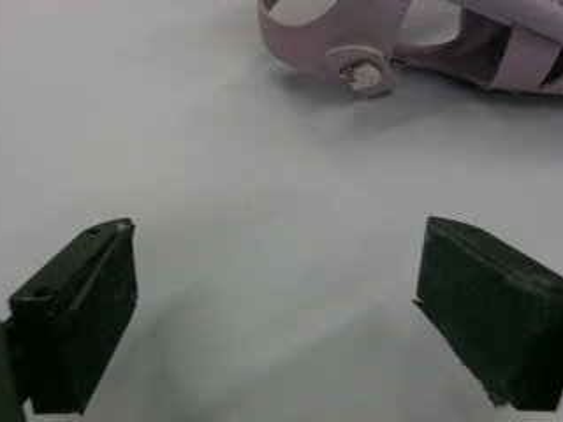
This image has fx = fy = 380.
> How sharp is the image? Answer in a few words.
Slightly soft and grainy
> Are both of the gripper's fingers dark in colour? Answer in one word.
Yes
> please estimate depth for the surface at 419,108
0.177m
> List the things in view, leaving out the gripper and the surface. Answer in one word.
Sandal
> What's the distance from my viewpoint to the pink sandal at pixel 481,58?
0.172m
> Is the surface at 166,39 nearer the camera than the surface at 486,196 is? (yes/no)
no
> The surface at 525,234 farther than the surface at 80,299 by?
0.078m
